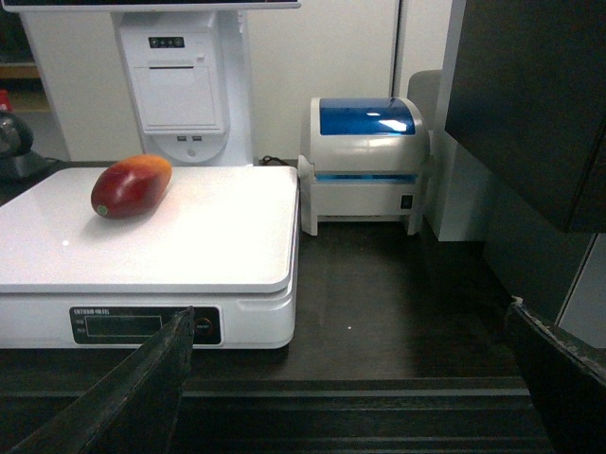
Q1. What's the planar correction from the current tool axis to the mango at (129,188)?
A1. 7.9 in to the left, then 3.4 in down

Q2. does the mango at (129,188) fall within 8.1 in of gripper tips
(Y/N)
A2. N

